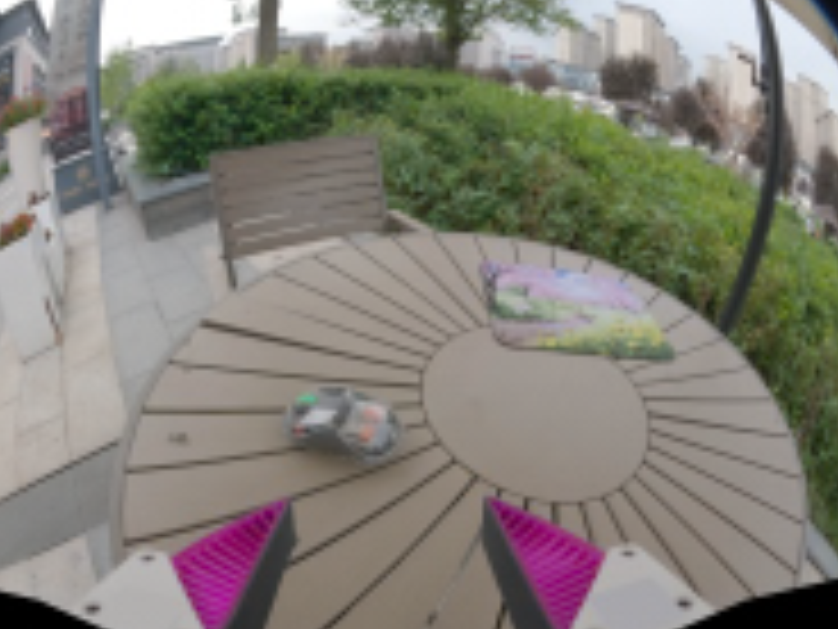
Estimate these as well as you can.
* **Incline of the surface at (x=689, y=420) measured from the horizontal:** 0 deg
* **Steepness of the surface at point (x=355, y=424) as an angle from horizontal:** 12 deg
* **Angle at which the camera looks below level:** 33 deg
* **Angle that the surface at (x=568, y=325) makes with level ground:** 1 deg
